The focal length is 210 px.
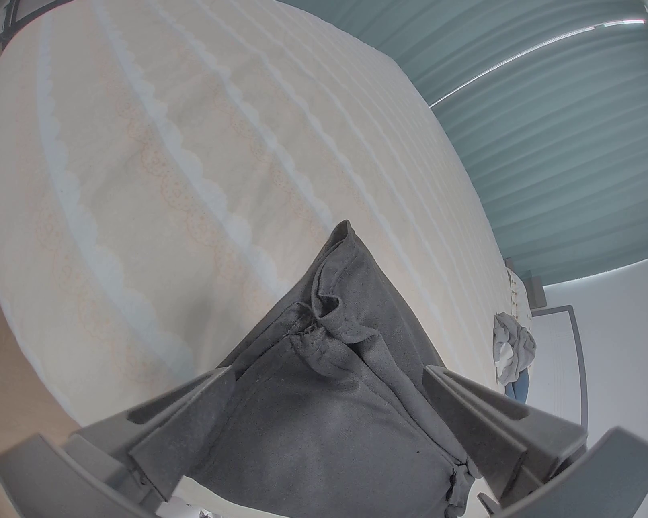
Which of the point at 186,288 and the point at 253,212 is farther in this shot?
the point at 253,212

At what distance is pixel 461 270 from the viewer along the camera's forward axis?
392mm

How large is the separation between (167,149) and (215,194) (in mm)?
48

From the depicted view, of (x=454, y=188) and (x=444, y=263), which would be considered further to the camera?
(x=454, y=188)

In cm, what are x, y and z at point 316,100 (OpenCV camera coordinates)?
(-1.0, -20.1, 23.0)

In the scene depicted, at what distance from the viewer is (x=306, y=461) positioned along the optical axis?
0.100 meters

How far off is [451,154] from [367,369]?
0.995 m

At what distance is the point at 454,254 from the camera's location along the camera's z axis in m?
0.386

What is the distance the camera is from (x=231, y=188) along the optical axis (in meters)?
0.136

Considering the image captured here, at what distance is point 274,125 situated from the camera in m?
0.175

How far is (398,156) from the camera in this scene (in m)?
0.332

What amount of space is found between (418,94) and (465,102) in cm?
43.1

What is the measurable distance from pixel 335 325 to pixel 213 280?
0.268ft

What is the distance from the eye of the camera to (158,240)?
9.9cm

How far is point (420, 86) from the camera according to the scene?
3.519 feet

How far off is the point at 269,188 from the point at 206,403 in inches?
5.62

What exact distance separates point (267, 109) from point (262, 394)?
23.8 cm

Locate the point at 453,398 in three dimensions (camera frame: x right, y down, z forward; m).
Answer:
(0.049, 0.052, 0.061)

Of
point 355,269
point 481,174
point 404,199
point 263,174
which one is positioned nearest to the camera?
point 263,174

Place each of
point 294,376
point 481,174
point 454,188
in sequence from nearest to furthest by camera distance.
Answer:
point 294,376, point 454,188, point 481,174

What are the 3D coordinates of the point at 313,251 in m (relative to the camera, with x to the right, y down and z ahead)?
(-0.008, -0.006, 0.166)

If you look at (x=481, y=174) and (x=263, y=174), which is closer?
(x=263, y=174)

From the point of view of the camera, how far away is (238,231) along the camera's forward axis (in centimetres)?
13.2
